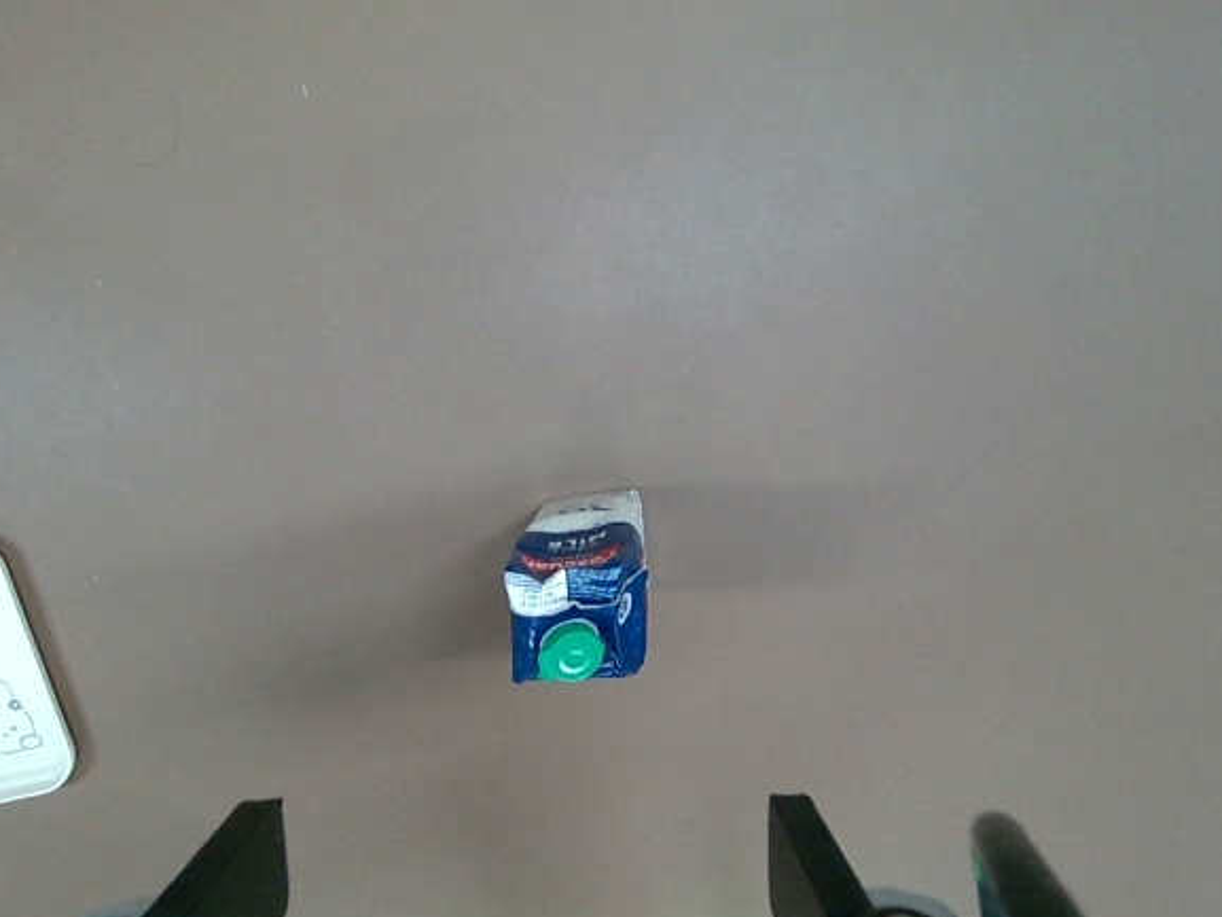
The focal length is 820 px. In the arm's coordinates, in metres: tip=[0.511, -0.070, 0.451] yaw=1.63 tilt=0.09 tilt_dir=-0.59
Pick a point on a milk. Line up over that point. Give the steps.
Milk: at (577, 589)
Spot straight below the gripper: (592, 479)
Error right in the picture ≈ -0.003 m
Error up in the picture ≈ -0.028 m
Picture right, in the arm's axes = (cos(yaw), sin(yaw)) = (cos(1.63), sin(1.63)) = (-0.059, 0.998)
Picture up, in the arm's axes = (-sin(yaw), cos(yaw)) = (-0.998, -0.059)
Move = error right * picture right + error up * picture up = -0.003 * (-0.059, 0.998) + (-0.028) * (-0.998, -0.059) = (0.028, -0.001) m
New position = tip + move = (0.511, -0.070) + (0.028, -0.001) = (0.539, -0.071) m
Length of the move = sqrt(0.028^2 + (-0.001)^2) = 0.028 m
Lined up already (within 0.02 m)? 0.028 >= 0.02, so no
